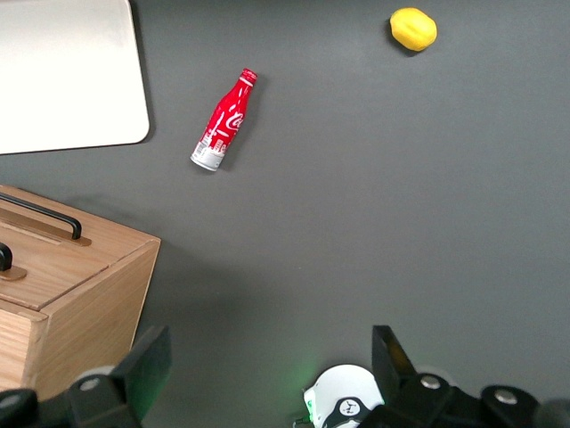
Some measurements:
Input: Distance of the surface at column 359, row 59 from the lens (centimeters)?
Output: The surface at column 359, row 59 appears at a camera distance of 60.5 centimeters.
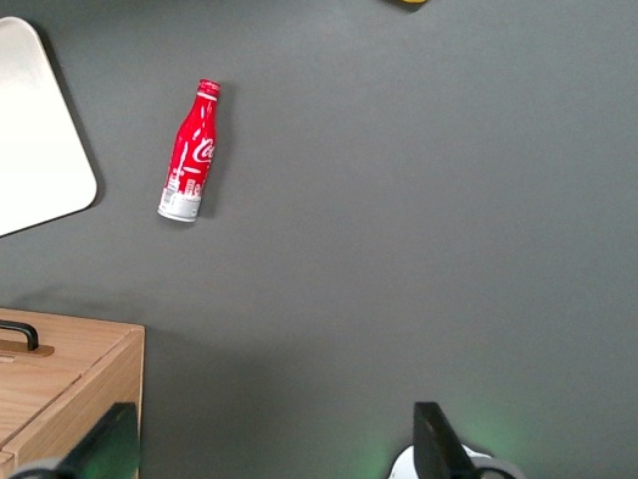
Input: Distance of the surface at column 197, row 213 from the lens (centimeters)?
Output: The surface at column 197, row 213 appears at a camera distance of 66.4 centimeters.
